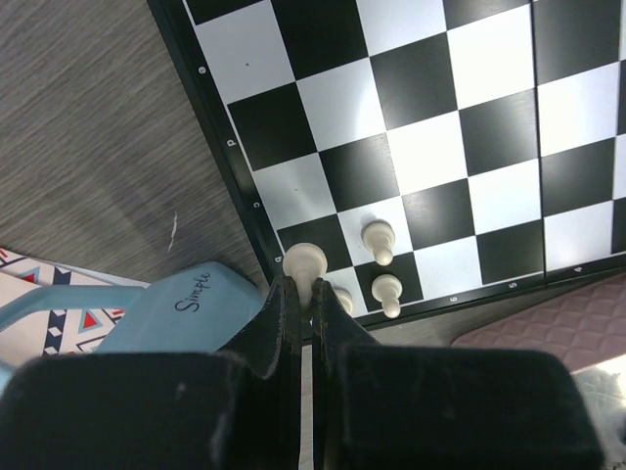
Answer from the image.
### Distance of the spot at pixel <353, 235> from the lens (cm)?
19.3

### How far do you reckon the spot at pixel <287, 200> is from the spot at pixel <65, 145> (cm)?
11.7

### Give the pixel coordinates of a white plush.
white plush not visible

